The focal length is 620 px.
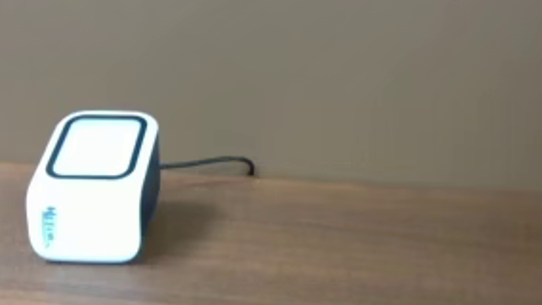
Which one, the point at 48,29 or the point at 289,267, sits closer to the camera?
the point at 289,267

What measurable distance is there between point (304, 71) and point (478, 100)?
16.9 cm

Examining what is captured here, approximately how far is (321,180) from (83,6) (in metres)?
0.29

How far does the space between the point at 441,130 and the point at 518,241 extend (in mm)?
136

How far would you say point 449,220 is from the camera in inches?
22.43

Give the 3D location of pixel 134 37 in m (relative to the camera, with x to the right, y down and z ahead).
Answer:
(-0.134, -0.113, 0.624)

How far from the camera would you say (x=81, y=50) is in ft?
2.09

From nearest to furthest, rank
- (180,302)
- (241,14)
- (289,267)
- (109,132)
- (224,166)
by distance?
(180,302)
(289,267)
(109,132)
(241,14)
(224,166)

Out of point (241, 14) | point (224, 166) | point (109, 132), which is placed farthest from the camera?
point (224, 166)

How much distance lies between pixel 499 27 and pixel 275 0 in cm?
20.6

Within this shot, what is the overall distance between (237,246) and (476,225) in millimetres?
219

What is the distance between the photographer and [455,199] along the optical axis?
609 millimetres

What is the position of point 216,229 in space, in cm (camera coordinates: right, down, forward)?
(-4.8, 6.9, 54.8)

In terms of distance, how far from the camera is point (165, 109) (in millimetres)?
646

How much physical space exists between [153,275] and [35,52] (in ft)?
0.97

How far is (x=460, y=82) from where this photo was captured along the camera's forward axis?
1.940 feet

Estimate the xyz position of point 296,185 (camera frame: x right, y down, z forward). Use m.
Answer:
(0.027, 0.035, 0.637)

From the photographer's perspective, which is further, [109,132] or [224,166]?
[224,166]

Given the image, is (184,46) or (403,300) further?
(184,46)

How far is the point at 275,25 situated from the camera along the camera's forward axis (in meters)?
0.60

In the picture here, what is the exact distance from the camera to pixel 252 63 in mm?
616

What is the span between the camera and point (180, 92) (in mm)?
638

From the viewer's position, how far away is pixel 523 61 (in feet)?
1.89
